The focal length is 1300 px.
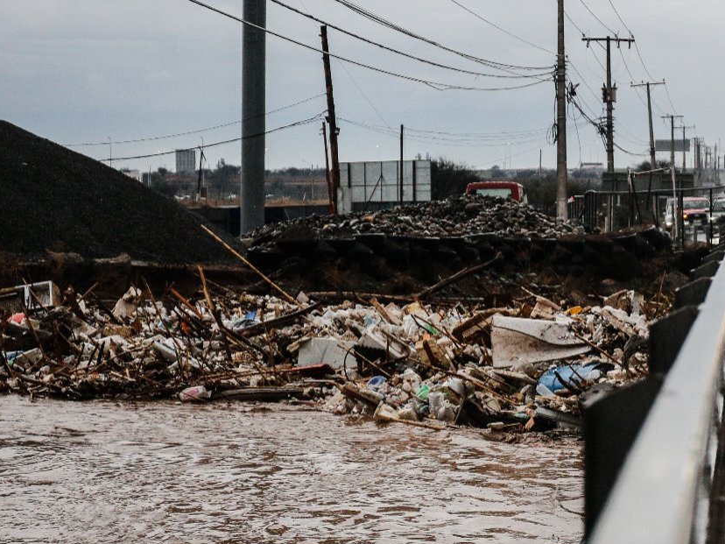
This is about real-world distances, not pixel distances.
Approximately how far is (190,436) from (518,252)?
1506 cm

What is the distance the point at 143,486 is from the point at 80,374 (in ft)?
18.4

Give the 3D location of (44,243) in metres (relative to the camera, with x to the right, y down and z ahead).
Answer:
(-7.11, -0.63, 30.08)

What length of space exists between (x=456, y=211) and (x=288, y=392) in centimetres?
3077

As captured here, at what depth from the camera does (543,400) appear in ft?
36.2

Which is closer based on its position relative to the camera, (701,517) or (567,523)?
(701,517)

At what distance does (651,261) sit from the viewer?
26.6m

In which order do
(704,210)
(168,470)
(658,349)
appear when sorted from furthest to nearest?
(704,210) → (168,470) → (658,349)

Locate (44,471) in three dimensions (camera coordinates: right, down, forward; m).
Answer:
(-2.19, 1.38, 9.23)

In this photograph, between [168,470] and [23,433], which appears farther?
[23,433]

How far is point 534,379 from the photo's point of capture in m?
11.9

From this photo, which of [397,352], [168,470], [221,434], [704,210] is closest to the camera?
[168,470]

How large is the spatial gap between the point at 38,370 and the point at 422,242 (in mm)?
10408

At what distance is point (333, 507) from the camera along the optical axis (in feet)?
25.7

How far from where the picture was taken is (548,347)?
41.1 ft

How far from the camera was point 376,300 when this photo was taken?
1682 centimetres

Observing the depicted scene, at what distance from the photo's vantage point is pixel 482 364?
12875mm

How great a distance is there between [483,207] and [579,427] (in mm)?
32721

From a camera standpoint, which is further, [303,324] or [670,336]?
[303,324]

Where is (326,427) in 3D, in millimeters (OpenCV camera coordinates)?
(-305, 1319, 11141)

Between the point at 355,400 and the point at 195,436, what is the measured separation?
1.83m

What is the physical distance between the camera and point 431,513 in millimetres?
7552

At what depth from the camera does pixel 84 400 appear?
43.6 feet
